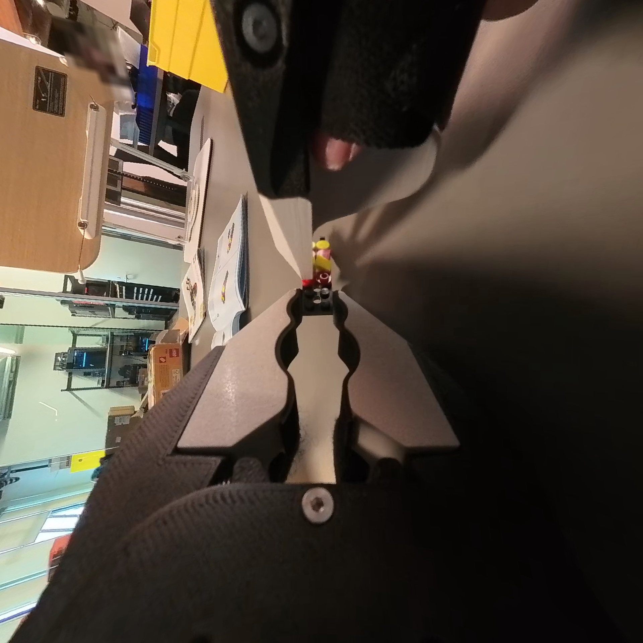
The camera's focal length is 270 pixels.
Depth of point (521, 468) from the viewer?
6.0 centimetres
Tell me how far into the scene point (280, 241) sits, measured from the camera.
10.4 centimetres
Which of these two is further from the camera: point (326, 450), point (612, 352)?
point (326, 450)
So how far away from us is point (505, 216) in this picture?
8.8 centimetres
